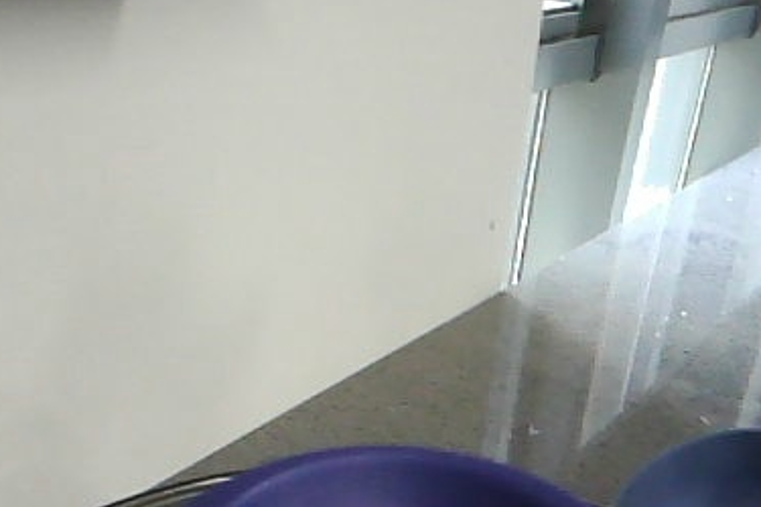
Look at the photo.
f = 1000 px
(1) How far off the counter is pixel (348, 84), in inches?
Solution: It's 7.3 inches up.
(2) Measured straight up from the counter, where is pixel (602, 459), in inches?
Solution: Its height is 0.0 inches.
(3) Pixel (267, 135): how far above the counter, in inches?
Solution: It's 6.6 inches up.
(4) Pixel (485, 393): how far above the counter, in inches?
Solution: Its height is 0.0 inches.
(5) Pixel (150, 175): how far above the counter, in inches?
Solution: Its height is 6.4 inches.
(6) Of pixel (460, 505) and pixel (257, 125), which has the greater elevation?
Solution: Pixel (460, 505) is higher.
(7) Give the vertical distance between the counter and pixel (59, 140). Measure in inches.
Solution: Its height is 7.4 inches.
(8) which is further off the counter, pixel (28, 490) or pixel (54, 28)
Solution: It's pixel (54, 28).
